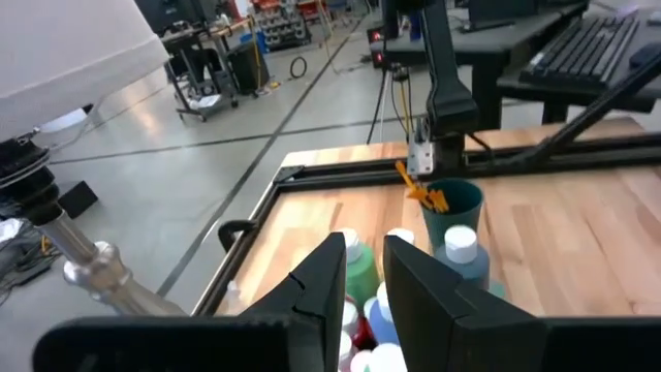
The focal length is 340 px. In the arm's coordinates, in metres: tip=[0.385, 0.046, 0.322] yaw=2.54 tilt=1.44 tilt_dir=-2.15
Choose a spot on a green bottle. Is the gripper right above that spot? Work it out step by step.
Green bottle: pixel (364, 280)
Going straight down, the gripper lands: below the picture
Error right in the picture ~ -0.016 m
Error up in the picture ~ 0.168 m
Picture right, in the arm's axes = (cos(yaw), sin(yaw)) = (cos(2.54), sin(2.54)) = (-0.824, 0.566)
Picture up, in the arm's axes = (-sin(yaw), cos(yaw)) = (-0.566, -0.824)
Move = error right * picture right + error up * picture up = -0.016 * (-0.824, 0.566) + 0.168 * (-0.566, -0.824) = (-0.082, -0.147) m
New position = tip + move = (0.385, 0.046) + (-0.082, -0.147) = (0.303, -0.101) m
Distance to move = sqrt((-0.082)**2 + (-0.147)**2) = 0.168 m
Lined up (within 0.02 m)? 0.168 >= 0.02, so no
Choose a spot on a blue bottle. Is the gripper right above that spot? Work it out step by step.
Blue bottle: pixel (462, 254)
Going straight down, the gripper lands: below the picture
Error right in the picture ~ 0.075 m
Error up in the picture ~ 0.146 m
Picture right, in the arm's axes = (cos(yaw), sin(yaw)) = (cos(2.54), sin(2.54)) = (-0.824, 0.566)
Picture up, in the arm's axes = (-sin(yaw), cos(yaw)) = (-0.566, -0.824)
Move = error right * picture right + error up * picture up = 0.075 * (-0.824, 0.566) + 0.146 * (-0.566, -0.824) = (-0.144, -0.078) m
New position = tip + move = (0.385, 0.046) + (-0.144, -0.078) = (0.241, -0.032) m
Distance to move = sqrt((-0.144)**2 + (-0.078)**2) = 0.164 m
Lined up (within 0.02 m)? 0.164 >= 0.02, so no
